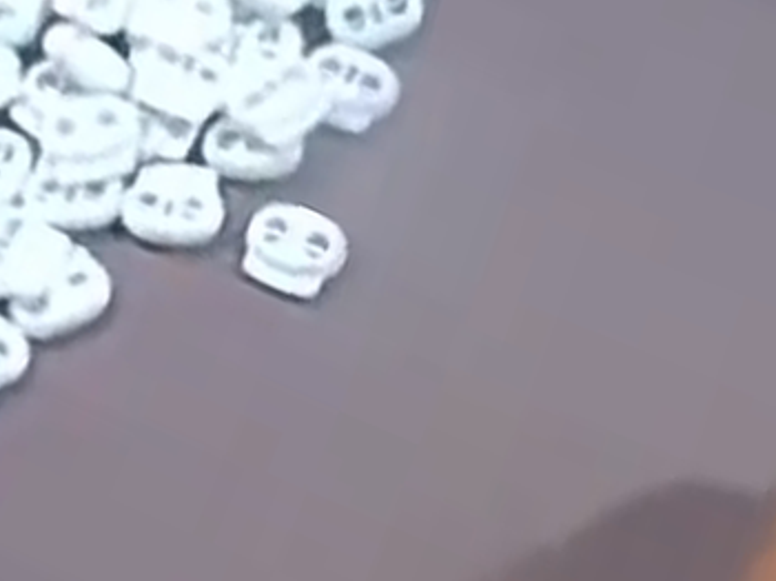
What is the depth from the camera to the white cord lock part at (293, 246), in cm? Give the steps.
Edge pixels: (241, 253), (348, 252)
True span across the line of sight ≈ 2.4 cm
Apparent span = √((348 − 241)² + (253 − 252)²) = 107 px
Focal length ≈ 1670 px
Distance from the camera = focal length × true span / apparent span = 1670 × 2.4 / 107 = 37.5 cm
